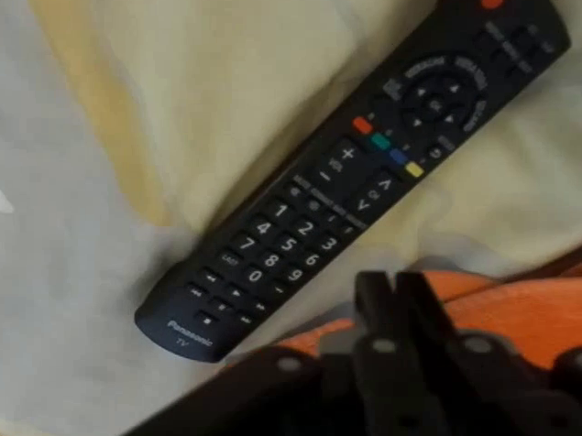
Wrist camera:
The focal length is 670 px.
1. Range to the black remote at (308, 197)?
276 millimetres
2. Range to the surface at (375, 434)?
94 millimetres
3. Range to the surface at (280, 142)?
281 millimetres
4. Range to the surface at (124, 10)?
260 millimetres
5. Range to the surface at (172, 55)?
267 millimetres
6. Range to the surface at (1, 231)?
302 millimetres
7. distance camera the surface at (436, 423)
96 millimetres
